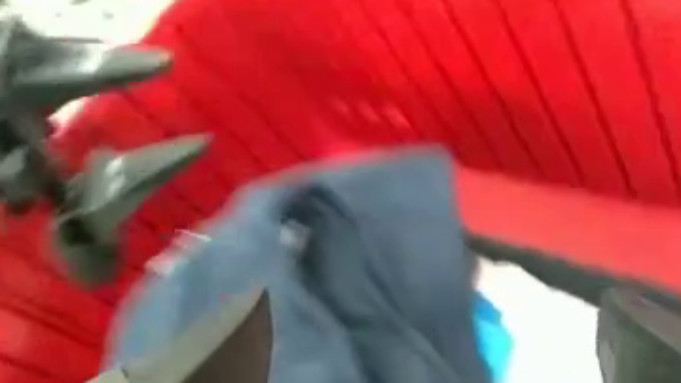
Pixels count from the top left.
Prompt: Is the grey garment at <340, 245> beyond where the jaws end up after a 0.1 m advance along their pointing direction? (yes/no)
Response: yes

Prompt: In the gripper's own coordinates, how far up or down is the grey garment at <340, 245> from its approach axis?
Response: 0.048 m down

